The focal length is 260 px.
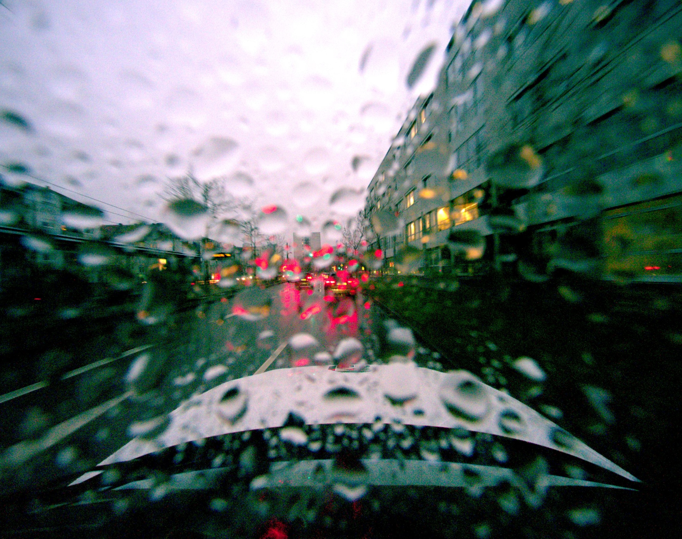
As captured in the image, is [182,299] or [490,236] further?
[490,236]

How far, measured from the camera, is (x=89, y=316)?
303 inches

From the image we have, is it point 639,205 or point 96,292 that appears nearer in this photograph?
point 96,292

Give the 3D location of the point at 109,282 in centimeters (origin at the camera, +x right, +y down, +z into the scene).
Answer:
(-789, 48, 850)

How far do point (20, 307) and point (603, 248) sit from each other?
1817 centimetres

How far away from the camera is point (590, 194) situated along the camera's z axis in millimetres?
10213

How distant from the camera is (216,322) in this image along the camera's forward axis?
825 centimetres

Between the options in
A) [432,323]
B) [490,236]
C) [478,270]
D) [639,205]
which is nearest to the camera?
[432,323]

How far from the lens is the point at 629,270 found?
9432 mm

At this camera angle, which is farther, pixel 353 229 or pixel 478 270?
pixel 353 229

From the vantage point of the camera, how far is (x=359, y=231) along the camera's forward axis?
3206 cm

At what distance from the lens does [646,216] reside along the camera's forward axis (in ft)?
35.3

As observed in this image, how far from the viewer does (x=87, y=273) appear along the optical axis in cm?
791

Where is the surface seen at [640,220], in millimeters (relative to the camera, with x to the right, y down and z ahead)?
(12336, -1949, 10701)

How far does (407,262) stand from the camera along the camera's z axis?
31.7m

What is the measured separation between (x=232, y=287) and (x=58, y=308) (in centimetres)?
1281

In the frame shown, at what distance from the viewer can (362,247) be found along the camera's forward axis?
31090 millimetres

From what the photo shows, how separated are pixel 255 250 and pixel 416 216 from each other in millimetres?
18811

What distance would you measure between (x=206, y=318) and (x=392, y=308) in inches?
259

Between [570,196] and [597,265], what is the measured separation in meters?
3.16

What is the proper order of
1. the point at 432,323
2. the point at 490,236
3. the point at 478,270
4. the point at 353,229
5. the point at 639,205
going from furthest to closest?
the point at 353,229 → the point at 478,270 → the point at 490,236 → the point at 639,205 → the point at 432,323

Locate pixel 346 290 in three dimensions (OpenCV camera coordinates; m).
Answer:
(0.04, 1.18, 13.41)

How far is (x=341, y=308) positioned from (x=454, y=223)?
43.5 feet
